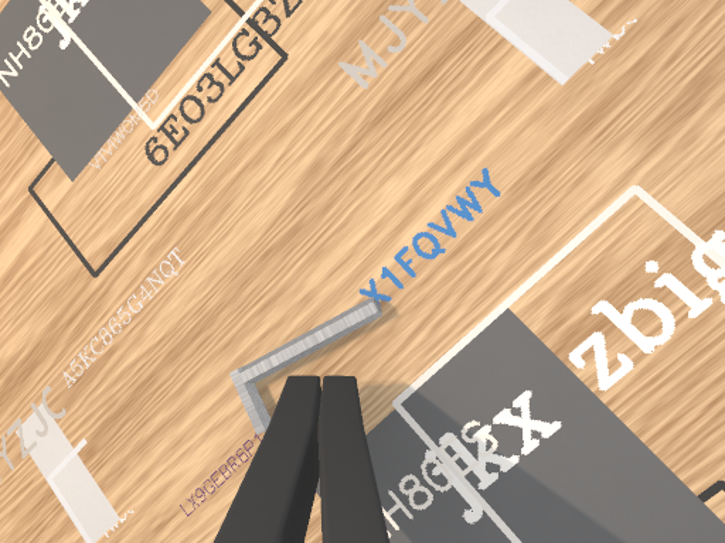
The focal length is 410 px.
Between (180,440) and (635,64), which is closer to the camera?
(635,64)

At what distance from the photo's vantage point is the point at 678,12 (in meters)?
0.103

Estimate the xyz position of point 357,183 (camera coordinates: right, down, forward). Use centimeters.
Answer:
(-0.1, -2.7, 12.2)

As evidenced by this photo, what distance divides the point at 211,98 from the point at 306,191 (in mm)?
48

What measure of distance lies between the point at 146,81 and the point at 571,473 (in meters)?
0.180

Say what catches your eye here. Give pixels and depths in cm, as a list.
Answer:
- hex key (295, 354): 12.0 cm

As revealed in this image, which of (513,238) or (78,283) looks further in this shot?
(78,283)

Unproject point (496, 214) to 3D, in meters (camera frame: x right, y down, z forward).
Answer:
(0.037, -0.016, 0.112)

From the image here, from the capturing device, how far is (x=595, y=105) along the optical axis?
0.352 ft

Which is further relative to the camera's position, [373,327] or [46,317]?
[46,317]

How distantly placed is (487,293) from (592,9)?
8.1 centimetres

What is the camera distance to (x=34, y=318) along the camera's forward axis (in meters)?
0.151

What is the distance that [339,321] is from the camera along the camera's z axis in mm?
117

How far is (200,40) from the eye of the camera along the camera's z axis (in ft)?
0.451

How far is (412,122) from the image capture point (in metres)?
0.119

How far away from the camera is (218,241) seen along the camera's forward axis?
13.3 centimetres

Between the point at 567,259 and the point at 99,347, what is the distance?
154 millimetres

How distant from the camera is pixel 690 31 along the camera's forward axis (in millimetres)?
102
